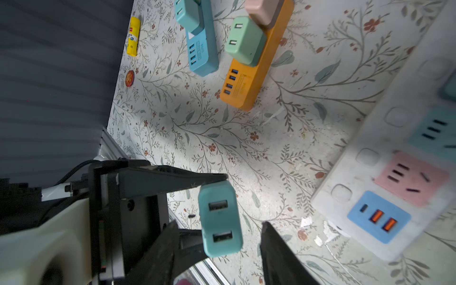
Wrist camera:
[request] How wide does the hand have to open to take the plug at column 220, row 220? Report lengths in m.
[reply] Approximately 0.025 m
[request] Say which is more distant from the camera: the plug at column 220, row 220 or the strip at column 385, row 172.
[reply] The strip
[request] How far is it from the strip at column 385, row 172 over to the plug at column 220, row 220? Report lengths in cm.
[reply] Approximately 16.3 cm
